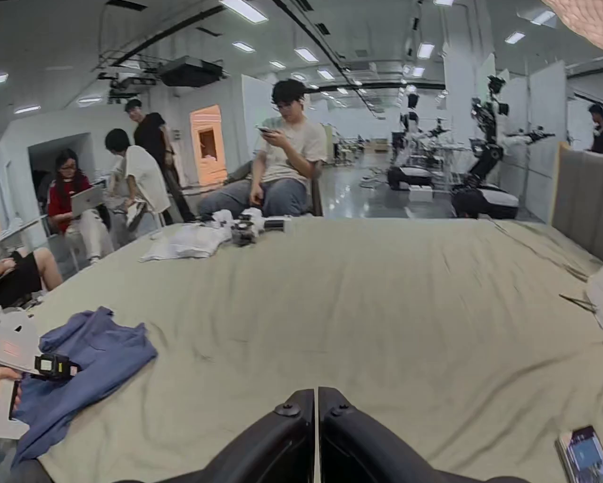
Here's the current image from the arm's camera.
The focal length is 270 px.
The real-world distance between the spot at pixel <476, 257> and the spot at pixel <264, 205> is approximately 112 cm.
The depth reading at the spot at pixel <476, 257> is 65 cm.
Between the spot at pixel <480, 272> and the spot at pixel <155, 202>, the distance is 237 cm.
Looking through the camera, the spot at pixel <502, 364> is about 31 cm away.
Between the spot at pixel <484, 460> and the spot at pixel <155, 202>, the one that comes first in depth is the spot at pixel <484, 460>.
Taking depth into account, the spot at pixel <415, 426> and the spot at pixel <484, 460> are 10 cm apart.
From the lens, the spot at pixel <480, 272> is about 57 cm away.
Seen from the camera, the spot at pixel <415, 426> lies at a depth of 25 cm.
